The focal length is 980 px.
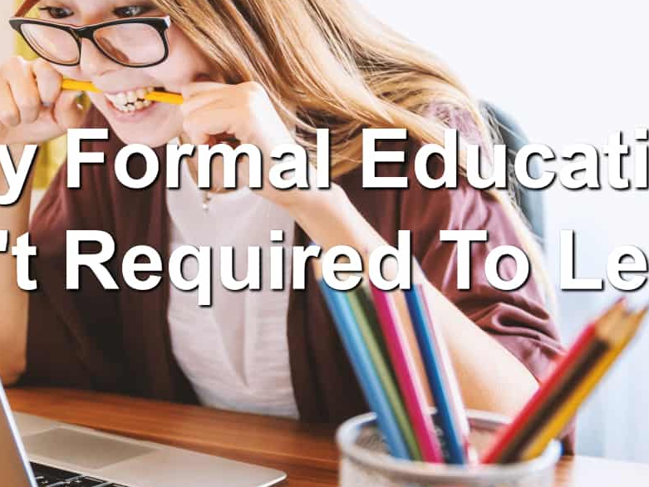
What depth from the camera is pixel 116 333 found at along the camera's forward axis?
4.46ft

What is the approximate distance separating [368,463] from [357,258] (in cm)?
51

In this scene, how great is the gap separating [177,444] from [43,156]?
4.89 feet

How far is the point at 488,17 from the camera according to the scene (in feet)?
5.95

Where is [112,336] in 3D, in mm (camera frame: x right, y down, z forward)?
(-294, 129, 1355)

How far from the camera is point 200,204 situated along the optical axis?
1304mm

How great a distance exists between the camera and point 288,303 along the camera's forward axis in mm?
1205

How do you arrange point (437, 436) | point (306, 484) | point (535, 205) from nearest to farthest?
point (437, 436) < point (306, 484) < point (535, 205)

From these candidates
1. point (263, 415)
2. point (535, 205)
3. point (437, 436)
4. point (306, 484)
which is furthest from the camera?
point (535, 205)

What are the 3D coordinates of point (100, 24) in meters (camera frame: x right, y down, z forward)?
(-0.23, -0.23, 1.01)

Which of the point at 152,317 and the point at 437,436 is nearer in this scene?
the point at 437,436

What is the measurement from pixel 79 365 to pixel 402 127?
51cm

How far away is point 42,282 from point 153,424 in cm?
43

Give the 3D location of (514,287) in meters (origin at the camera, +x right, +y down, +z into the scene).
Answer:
(0.20, 0.05, 1.05)

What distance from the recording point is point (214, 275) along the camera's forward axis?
4.21 feet

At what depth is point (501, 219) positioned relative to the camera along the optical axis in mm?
1129

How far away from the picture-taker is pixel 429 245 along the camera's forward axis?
1115 millimetres

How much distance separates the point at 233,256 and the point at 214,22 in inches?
13.6

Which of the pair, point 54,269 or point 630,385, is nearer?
point 54,269

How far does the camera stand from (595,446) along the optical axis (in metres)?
1.82

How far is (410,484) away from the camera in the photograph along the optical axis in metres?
0.38

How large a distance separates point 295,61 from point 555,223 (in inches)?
34.2

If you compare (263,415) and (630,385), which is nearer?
(263,415)
